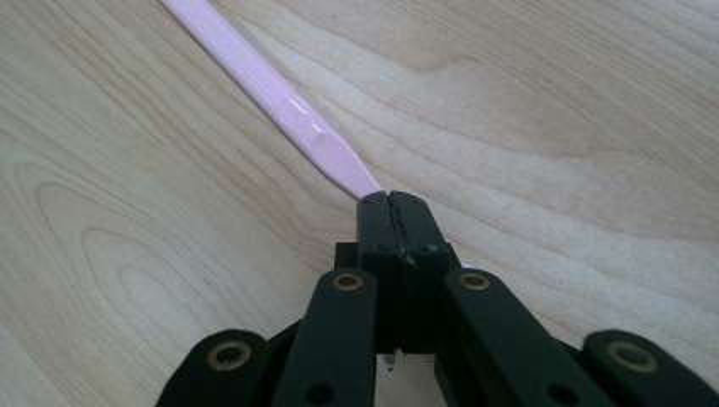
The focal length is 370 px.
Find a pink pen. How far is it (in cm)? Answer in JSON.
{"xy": [268, 89], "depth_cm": 12.7}
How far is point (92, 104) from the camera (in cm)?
14.3
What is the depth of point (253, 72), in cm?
13.0
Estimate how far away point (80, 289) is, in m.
0.13
